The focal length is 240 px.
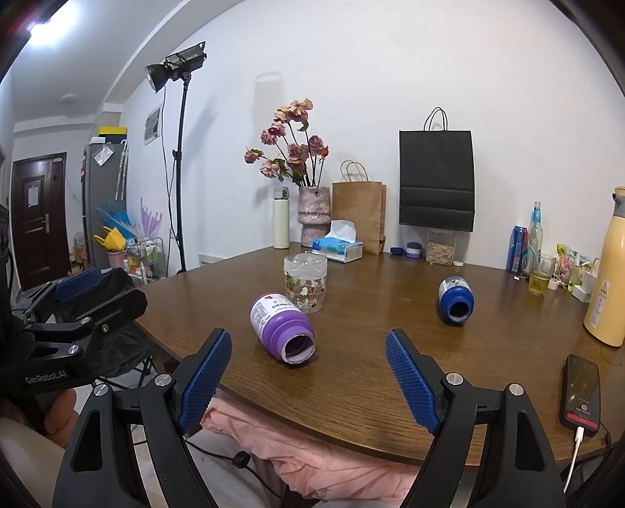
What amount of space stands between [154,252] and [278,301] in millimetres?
1820

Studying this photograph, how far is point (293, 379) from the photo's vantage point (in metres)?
0.244

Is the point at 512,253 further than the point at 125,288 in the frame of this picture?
No

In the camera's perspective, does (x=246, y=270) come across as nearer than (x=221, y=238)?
Yes

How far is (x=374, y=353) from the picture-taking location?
0.945ft

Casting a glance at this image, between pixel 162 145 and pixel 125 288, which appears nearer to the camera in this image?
pixel 125 288

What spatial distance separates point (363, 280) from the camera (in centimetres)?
56.4

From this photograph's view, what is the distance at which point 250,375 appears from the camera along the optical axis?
0.247 m

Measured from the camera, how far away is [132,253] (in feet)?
5.410

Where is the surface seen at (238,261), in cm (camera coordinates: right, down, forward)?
(-21.9, -1.2, 72.2)

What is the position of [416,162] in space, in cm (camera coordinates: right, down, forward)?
(34.4, -32.9, 66.1)

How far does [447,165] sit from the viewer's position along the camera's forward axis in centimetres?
60.2

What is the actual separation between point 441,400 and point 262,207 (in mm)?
1185

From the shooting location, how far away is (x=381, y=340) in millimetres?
319

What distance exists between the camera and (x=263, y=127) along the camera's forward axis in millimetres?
1049

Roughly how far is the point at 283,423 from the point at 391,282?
1.431 feet

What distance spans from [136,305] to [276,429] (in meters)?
0.250
